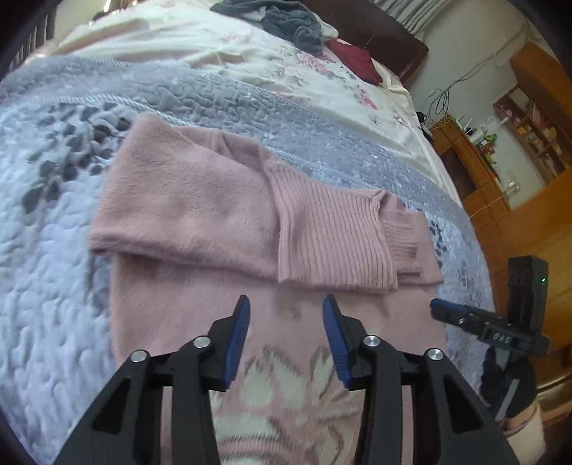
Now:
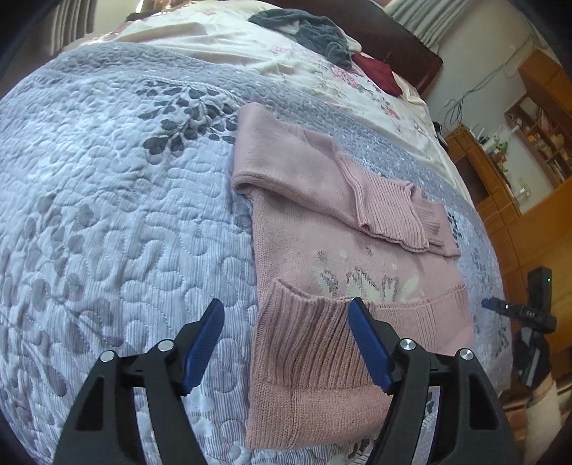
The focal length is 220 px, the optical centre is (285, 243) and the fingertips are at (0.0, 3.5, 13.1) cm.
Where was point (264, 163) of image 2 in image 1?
[126, 210]
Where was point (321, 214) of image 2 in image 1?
[218, 269]
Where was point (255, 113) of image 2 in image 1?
[139, 129]
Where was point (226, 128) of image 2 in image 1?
[114, 153]
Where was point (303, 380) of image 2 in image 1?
out of view
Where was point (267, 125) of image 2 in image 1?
[155, 142]
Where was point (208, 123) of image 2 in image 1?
[94, 151]
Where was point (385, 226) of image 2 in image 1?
[328, 270]
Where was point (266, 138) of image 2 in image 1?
[145, 165]
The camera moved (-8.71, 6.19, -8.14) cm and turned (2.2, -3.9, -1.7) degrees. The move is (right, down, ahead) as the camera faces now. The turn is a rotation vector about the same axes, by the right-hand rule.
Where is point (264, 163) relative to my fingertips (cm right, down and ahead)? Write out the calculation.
Match in image 1: (126, 210)
Lens distortion: too large to triangulate
Depth by eye: about 22.3 cm
Right of the camera: about -2.3 cm
Down from the camera: about -8.5 cm
From the fingertips = (right, down, depth) - fingertips = (-2.3, -8.5, 22.3) - (0.0, 3.5, 13.1) = (-2.3, -12.0, 9.2) cm
Between the fingers? no
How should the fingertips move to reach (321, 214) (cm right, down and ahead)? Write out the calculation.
Match in image 1: (218, 269)
Lens distortion: small
Corrected for the turn = (218, 269) rotated by (-2.2, 3.9, 1.7) degrees = (233, 275)
Shift in x = 233 - 321 = -88 px
Pixels from centre = 233 - 285 = -52 px
Depth = (focal length * move right - pixels from centre * move ahead) / shift = (220 * (-8.71) - (-52) * (-8.14)) / (-88) = (-1916.2 - 423.28) / (-88) = -2339.48 / (-88) = 26.6 cm
Right of the camera = (x - centre x) * depth / focal length = (321 - 285) * 26.6 / 220 = 4.4 cm
Down from the camera = (y - centre y) * depth / focal length = (214 - 243) * 26.6 / 220 = -3.5 cm
From the fingertips = (right, down, depth) - fingertips = (4.4, -3.5, 26.6) - (0.0, 3.5, 13.1) = (4.4, -7.0, 13.5) cm
Between the fingers? no
